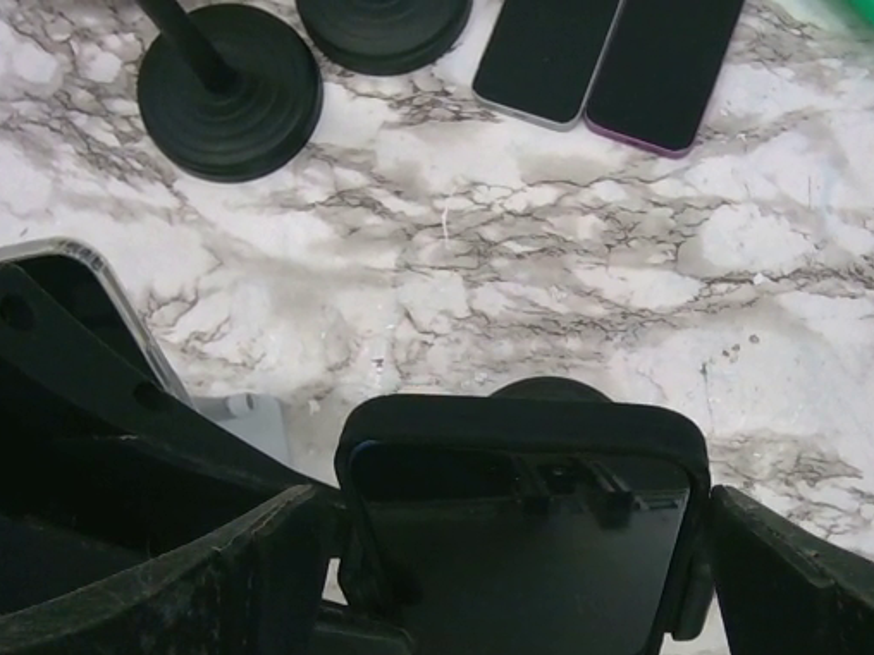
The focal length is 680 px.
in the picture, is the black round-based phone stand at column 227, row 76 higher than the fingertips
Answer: yes
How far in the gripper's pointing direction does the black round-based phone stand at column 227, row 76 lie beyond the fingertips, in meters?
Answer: 0.331 meters
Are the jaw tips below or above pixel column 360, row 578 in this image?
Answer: above
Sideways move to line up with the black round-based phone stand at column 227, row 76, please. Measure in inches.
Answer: 7.0 inches left
